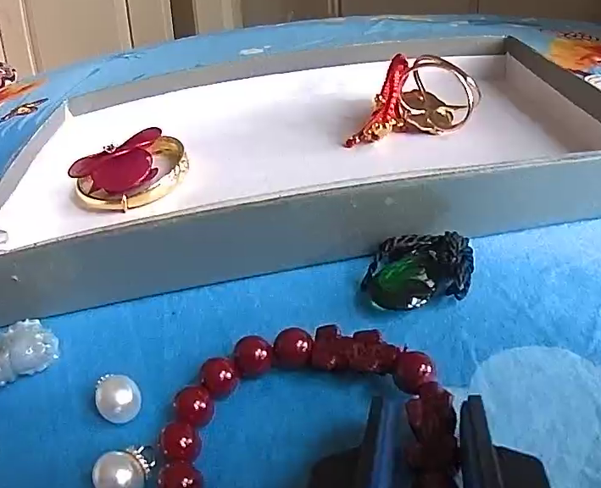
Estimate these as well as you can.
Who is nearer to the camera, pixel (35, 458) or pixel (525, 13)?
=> pixel (35, 458)
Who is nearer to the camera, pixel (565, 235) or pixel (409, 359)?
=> pixel (409, 359)
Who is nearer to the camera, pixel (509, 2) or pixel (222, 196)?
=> pixel (222, 196)
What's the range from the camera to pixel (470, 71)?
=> ~314mm
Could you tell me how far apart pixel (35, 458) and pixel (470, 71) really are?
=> ~314mm
